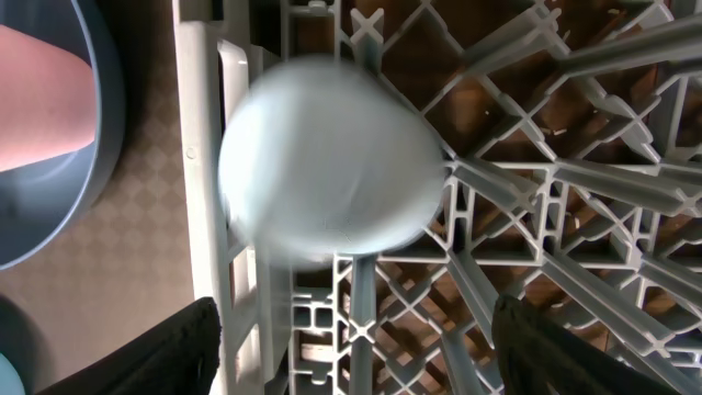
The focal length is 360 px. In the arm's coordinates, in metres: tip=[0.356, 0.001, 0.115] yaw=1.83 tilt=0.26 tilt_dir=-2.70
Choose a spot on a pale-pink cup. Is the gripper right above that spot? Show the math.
Pale-pink cup: pixel (47, 86)
Going straight down, the gripper lands at: (358, 221)
Error right in the image ≈ -0.136 m
Error up in the image ≈ 0.071 m
Image right, in the arm's axes = (cos(yaw), sin(yaw)) = (cos(1.83), sin(1.83)) = (-0.256, 0.967)
Image up, in the arm's axes = (-sin(yaw), cos(yaw)) = (-0.967, -0.256)
Move = error right × image right + error up × image up = -0.136 × (-0.256, 0.967) + 0.071 × (-0.967, -0.256) = (-0.034, -0.150) m
New position = tip + move = (0.356, 0.001) + (-0.034, -0.150) = (0.322, -0.149) m
Distance to move = √((-0.034)² + (-0.150)²) = 0.154 m
Lined up (within 0.02 m)? 0.154 ≥ 0.02, so no
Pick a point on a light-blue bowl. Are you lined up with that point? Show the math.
Light-blue bowl: pixel (52, 188)
Going straight down, the gripper lands at: (358, 221)
Error right in the image ≈ -0.191 m
Error up in the image ≈ 0.018 m
Image right, in the arm's axes = (cos(yaw), sin(yaw)) = (cos(1.83), sin(1.83)) = (-0.256, 0.967)
Image up, in the arm's axes = (-sin(yaw), cos(yaw)) = (-0.967, -0.256)
Move = error right × image right + error up × image up = -0.191 × (-0.256, 0.967) + 0.018 × (-0.967, -0.256) = (0.031, -0.189) m
New position = tip + move = (0.356, 0.001) + (0.031, -0.189) = (0.387, -0.188) m
Distance to move = √(0.031² + (-0.189)²) = 0.192 m
Lined up (within 0.02 m)? 0.192 ≥ 0.02, so no
